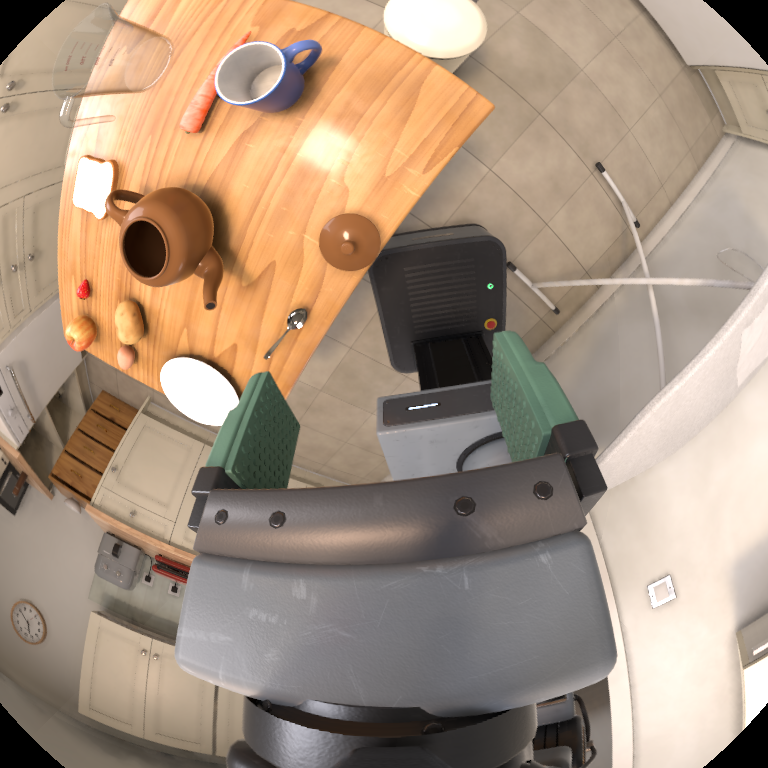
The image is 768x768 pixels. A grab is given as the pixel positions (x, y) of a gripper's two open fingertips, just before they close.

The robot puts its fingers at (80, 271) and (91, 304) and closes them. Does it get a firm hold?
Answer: Yes

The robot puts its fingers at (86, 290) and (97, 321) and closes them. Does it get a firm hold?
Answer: No

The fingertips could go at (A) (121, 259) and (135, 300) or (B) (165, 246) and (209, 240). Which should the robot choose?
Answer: B

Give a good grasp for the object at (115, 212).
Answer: [[163, 251], [187, 293]]

